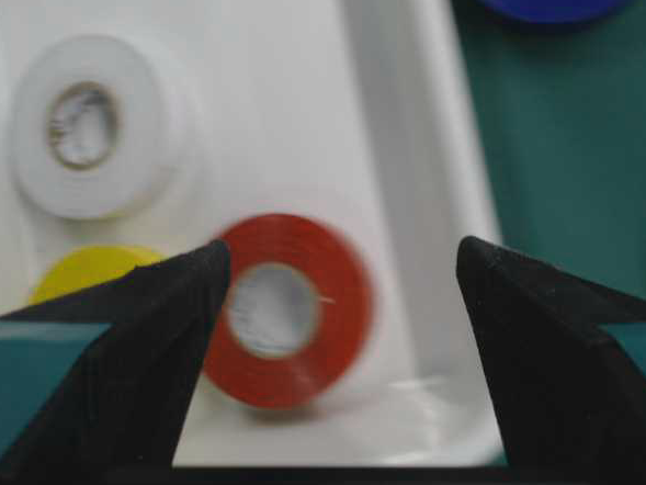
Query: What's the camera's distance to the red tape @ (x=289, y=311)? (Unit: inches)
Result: 11.0 inches.
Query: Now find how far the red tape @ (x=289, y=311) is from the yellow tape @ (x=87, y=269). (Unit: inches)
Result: 3.4 inches.
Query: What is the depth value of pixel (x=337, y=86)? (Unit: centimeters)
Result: 27.8 centimeters.
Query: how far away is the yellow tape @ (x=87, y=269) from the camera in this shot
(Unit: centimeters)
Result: 28.6 centimeters.
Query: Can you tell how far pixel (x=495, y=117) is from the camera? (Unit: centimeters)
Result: 26.3 centimeters.
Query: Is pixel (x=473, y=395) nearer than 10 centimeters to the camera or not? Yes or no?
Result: No.
